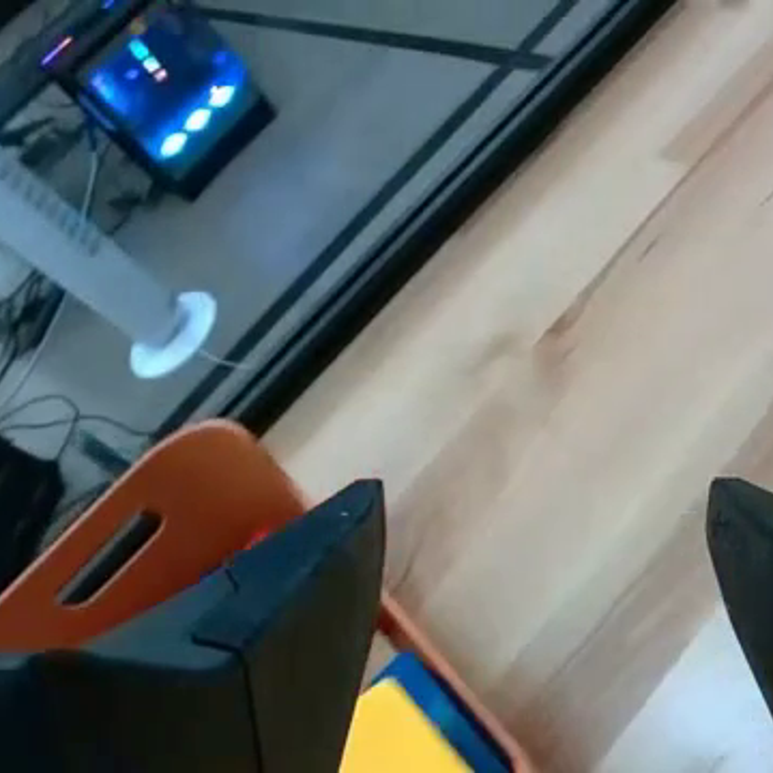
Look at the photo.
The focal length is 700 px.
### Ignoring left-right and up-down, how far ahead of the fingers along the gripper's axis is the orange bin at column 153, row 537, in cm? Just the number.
13.7

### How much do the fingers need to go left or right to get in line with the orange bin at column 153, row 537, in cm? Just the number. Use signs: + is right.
-13.8

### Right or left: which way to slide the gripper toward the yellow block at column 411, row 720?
left

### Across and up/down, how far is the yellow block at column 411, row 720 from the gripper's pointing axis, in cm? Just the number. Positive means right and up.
(-2.8, -8.2)

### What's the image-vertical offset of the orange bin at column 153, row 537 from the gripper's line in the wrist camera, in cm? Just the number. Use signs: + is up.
-9.0

